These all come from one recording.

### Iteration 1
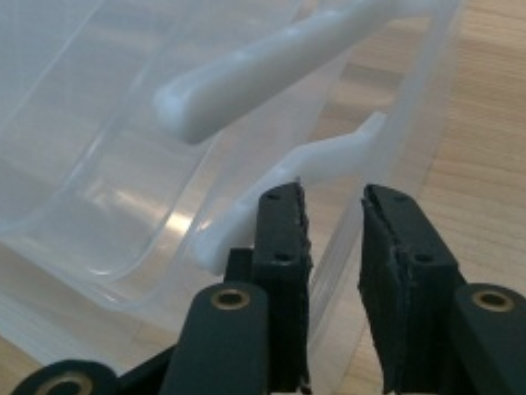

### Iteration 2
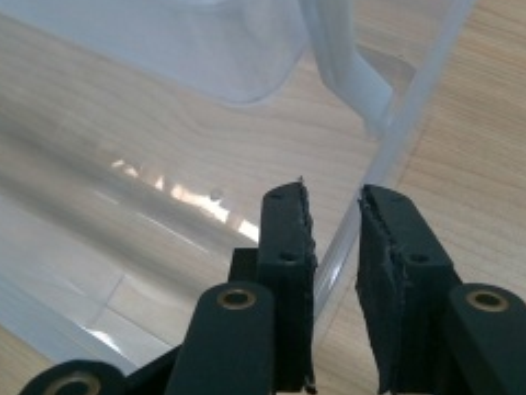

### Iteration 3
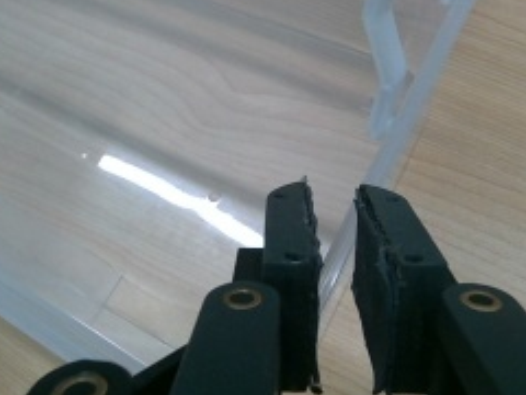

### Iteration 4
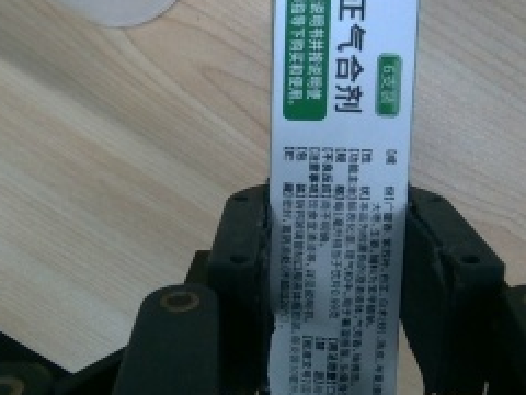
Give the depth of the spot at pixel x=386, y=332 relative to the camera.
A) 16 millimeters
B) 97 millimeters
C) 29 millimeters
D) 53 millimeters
B
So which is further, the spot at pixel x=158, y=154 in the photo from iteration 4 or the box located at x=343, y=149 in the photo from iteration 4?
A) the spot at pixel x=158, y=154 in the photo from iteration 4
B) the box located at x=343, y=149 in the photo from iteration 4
A
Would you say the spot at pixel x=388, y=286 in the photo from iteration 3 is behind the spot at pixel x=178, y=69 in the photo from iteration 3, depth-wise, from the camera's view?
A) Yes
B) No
B
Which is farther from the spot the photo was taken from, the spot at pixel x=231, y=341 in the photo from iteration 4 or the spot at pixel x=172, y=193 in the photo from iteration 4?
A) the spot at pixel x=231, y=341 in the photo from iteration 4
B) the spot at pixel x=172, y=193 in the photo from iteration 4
B
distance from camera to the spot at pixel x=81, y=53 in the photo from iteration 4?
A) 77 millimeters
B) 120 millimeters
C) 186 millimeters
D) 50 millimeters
C
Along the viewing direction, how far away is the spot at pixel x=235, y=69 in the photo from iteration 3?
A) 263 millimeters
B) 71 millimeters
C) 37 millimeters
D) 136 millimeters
A
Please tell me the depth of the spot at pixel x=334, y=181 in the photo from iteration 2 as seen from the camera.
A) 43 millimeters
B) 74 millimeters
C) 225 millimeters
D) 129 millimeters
C
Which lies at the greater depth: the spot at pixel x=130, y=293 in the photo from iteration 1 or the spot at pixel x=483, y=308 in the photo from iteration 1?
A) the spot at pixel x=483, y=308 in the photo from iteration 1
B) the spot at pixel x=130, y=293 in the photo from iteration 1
B
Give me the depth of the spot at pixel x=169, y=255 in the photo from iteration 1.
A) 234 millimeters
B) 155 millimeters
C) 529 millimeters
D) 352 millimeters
A
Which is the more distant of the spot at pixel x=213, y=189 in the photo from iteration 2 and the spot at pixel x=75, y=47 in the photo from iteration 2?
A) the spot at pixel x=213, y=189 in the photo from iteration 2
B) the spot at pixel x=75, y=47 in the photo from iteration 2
B
